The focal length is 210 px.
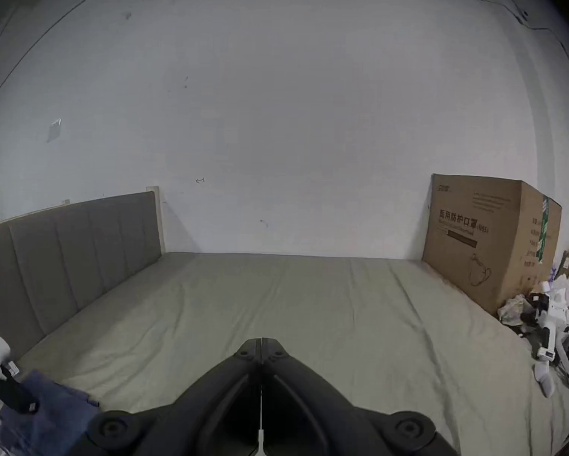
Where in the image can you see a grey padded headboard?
[48,260]

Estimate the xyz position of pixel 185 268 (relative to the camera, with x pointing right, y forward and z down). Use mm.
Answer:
(-436, 867, 174)

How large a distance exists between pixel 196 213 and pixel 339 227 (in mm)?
748

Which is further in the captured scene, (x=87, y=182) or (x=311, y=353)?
(x=87, y=182)

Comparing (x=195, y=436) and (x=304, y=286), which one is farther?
(x=304, y=286)

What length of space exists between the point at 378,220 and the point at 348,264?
0.989 feet

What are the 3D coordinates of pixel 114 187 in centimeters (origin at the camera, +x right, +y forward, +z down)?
(-104.0, 103.7, -28.4)

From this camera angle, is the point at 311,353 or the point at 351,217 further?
the point at 351,217

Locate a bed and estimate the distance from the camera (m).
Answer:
(290, 315), 0.572 m

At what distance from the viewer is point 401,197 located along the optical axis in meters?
1.04

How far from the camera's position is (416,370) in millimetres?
347

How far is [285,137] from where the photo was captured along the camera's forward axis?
992mm

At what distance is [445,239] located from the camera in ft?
2.94

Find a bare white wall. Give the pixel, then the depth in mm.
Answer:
(271,119), 975 mm

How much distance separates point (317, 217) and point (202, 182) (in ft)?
2.01

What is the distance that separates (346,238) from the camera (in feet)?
3.57

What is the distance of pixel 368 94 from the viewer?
93.4 cm

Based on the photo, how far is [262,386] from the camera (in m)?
0.08

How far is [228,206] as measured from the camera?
3.484ft

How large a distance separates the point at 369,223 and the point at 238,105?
891 millimetres

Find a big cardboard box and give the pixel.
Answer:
[487, 236]
